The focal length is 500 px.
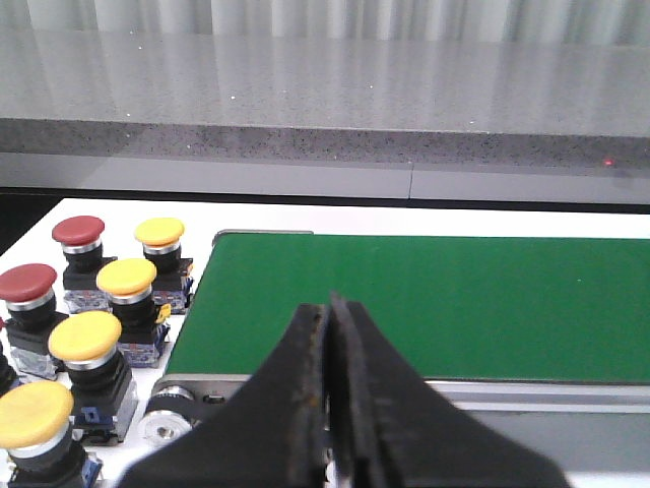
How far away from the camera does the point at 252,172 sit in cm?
58.5

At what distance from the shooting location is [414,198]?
0.596 metres

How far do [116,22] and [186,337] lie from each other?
863mm

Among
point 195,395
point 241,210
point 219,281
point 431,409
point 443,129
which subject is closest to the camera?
point 431,409

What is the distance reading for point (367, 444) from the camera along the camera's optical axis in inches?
2.72

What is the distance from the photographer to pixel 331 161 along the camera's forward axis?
568 millimetres

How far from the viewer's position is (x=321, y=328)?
10.7 centimetres

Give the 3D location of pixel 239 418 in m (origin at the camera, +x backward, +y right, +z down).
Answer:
(-0.069, -0.012, 0.027)

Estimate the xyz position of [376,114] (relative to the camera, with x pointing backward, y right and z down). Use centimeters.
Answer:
(-58.6, 5.9, -12.6)

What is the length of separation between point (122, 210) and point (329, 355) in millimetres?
519

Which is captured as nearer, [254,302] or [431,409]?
[431,409]

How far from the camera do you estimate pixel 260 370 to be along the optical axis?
87 millimetres

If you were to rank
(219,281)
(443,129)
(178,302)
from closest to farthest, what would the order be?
(219,281), (178,302), (443,129)

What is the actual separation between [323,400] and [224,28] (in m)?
0.982

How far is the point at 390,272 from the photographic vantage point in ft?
1.162

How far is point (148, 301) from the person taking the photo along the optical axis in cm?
35.3

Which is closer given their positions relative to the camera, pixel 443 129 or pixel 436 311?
pixel 436 311

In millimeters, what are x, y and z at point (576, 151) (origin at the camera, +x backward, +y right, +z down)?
(-546, 272, -75)

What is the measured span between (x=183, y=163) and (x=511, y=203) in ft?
1.278

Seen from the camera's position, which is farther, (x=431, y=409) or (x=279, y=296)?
(x=279, y=296)

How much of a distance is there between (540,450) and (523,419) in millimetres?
27

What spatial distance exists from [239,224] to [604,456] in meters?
0.390

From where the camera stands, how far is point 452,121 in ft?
1.864
